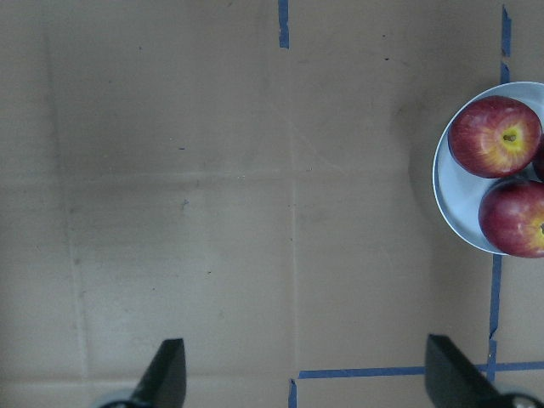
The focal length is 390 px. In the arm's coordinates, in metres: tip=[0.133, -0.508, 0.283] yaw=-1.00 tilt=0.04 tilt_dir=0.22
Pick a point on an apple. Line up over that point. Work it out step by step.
Apple: pixel (495, 133)
Going straight down, the gripper lands at: (283, 239)
Offset right in the image: about 0.195 m
Offset up in the image: about 0.104 m
Image right, in the arm's axes = (cos(yaw), sin(yaw)) = (cos(-1.00), sin(-1.00)) = (0.540, -0.841)
Image up, in the arm's axes = (-sin(yaw), cos(yaw)) = (0.841, 0.540)
Move = offset right * image right + offset up * image up = 0.195 * (0.540, -0.841) + 0.104 * (0.841, 0.540) = (0.193, -0.108) m
Goal = tip + move = (0.133, -0.508) + (0.193, -0.108) = (0.326, -0.616) m
Distance to move = sqrt(0.193^2 + (-0.108)^2) = 0.221 m
Lined up to begin with (within 0.02 m)? 0.221 >= 0.02, so no
